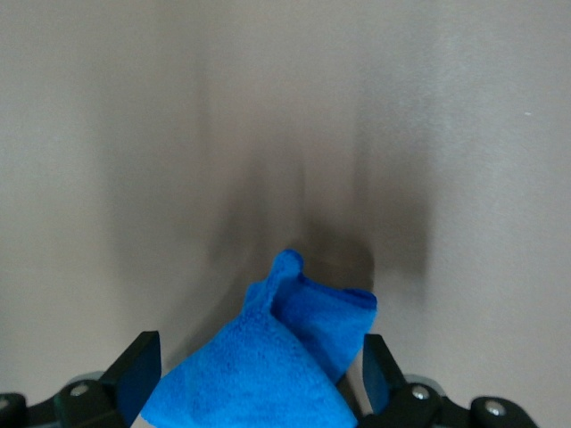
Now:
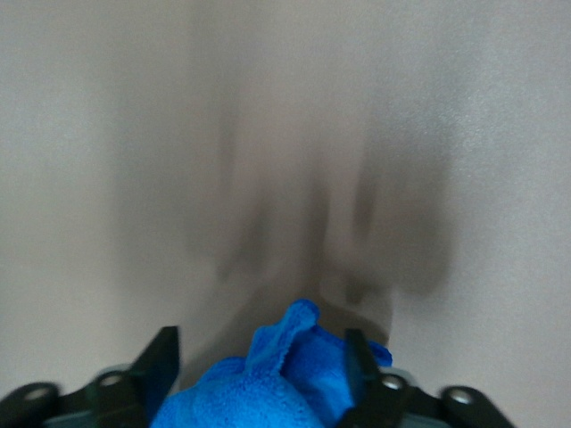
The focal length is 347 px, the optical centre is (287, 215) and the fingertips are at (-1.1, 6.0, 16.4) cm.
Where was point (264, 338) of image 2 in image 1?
[256, 290]
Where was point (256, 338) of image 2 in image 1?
[249, 291]
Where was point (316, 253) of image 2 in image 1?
[298, 218]
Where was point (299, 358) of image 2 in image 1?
[290, 305]
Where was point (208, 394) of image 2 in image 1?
[210, 346]
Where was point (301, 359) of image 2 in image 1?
[292, 306]
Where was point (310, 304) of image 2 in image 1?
[293, 253]
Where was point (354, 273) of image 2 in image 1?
[336, 232]
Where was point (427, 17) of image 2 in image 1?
out of view
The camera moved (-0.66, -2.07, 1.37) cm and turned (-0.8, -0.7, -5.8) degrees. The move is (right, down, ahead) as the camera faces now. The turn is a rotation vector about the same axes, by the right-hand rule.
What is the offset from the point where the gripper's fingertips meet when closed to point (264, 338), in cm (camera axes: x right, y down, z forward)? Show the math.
Same point in image 1: (256, 290)
Lens distortion: small
Without the rotation = (256, 290) rotated by (0.8, 0.7, 5.8) degrees = (253, 282)
Shift in y = 282 − 338 = -56 px
Pixels from centre = 282 − 215 = 67 px
Depth = (focal length × move down − pixels from centre × move ahead) / shift = (347 × (-2.07) − 67 × 1.37) / (-56) = (-718.29 − 91.79) / (-56) = -810.08 / (-56) = 14.5 cm
Right of the camera = (x − centre x) × depth / focal length = (264 − 287) × 14.5 / 347 = -1.0 cm
Down from the camera = (y − centre y) × depth / focal length = (338 − 215) × 14.5 / 347 = 5.1 cm
Offset = (right, down, depth) − fingertips = (-1.0, 5.1, 14.5) − (-1.1, 6.0, 16.4) = (0.1, -0.9, -1.9) cm
Between the fingers? maybe
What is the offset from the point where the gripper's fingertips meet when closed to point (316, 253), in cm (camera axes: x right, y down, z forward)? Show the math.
Same point in image 1: (298, 218)
Lens distortion: small
Without the rotation = (298, 218) rotated by (0.8, 0.7, 5.8) degrees = (302, 214)
Shift in y = 214 − 253 = -39 px
Pixels from centre = 214 − 215 = -1 px
Depth = (focal length × move down − pixels from centre × move ahead) / shift = (347 × (-2.07) − (-1) × 1.37) / (-39) = (-718.29 − (-1.37)) / (-39) = -716.92 / (-39) = 18.4 cm
Right of the camera = (x − centre x) × depth / focal length = (316 − 287) × 18.4 / 347 = 1.5 cm
Down from the camera = (y − centre y) × depth / focal length = (253 − 215) × 18.4 / 347 = 2.0 cm
Offset = (right, down, depth) − fingertips = (1.5, 2.0, 18.4) − (-1.1, 6.0, 16.4) = (2.6, -4.0, 2.0) cm
Between the fingers? no
